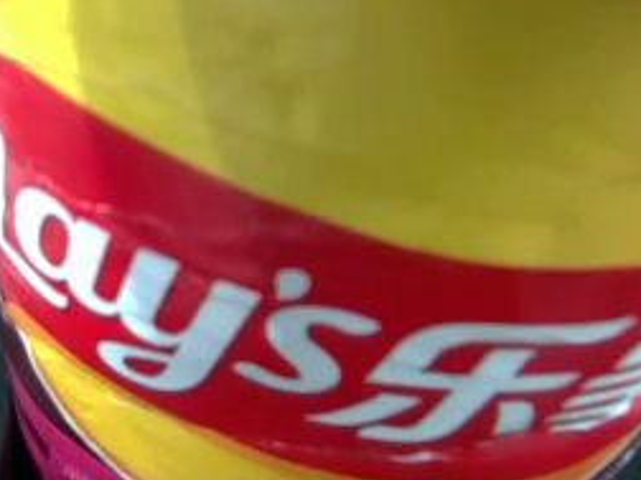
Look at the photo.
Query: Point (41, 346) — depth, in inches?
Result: 2.6
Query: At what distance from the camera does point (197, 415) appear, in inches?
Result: 2.5
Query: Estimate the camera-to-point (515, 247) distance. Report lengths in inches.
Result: 2.1
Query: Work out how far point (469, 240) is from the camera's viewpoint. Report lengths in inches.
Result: 2.0
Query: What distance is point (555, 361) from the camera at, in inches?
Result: 2.4
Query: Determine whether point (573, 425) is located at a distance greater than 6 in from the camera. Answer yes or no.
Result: No.
